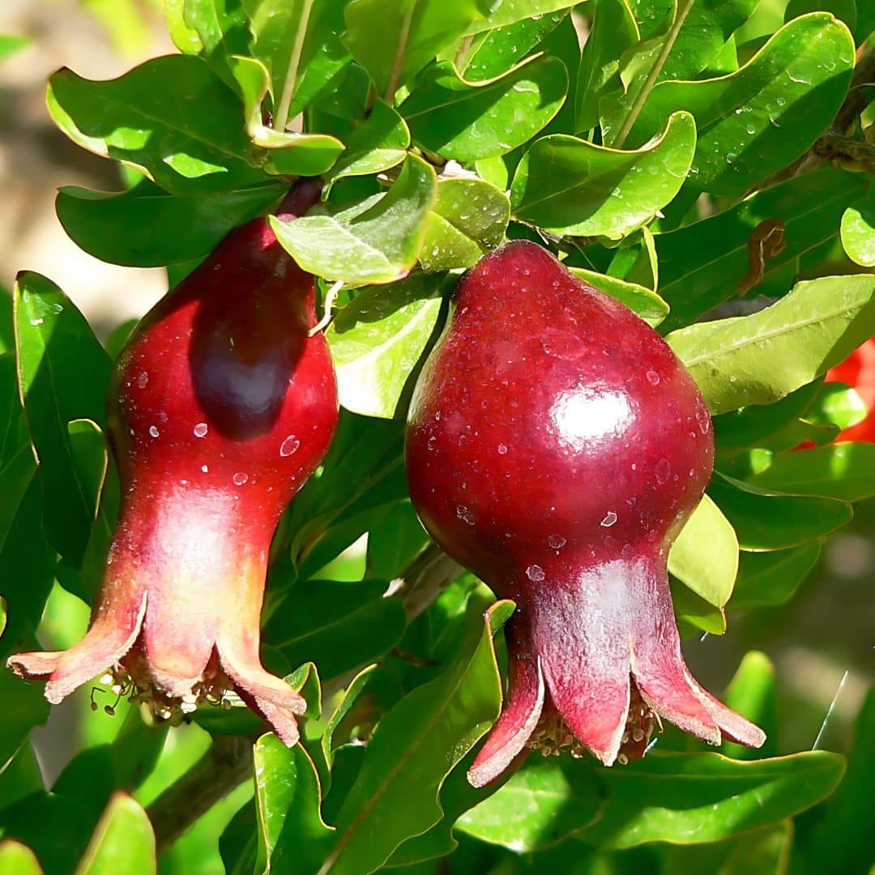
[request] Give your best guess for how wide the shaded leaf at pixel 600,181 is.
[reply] 1.1cm
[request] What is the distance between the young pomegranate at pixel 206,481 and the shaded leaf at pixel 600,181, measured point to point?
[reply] 5.5cm
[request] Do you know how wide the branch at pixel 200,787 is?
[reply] 0.6cm
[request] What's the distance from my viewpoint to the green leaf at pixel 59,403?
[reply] 22.3cm
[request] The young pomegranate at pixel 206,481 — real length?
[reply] 5.7cm
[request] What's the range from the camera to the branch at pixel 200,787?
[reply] 25.9cm
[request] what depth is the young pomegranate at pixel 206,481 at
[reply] 18.5cm
